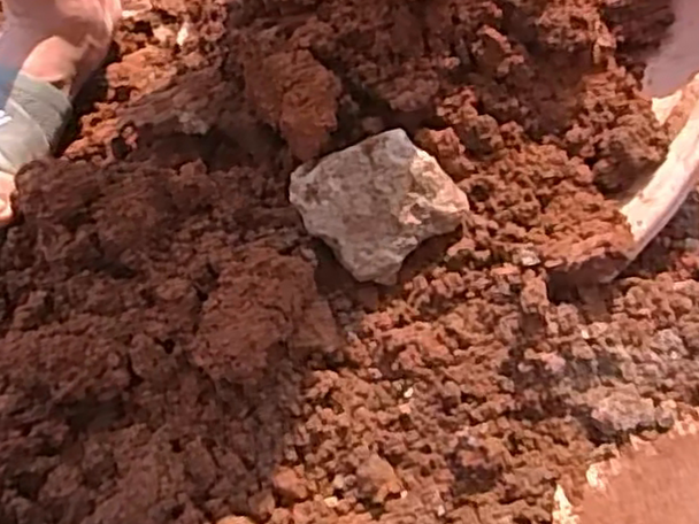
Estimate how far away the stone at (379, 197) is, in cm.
51.3
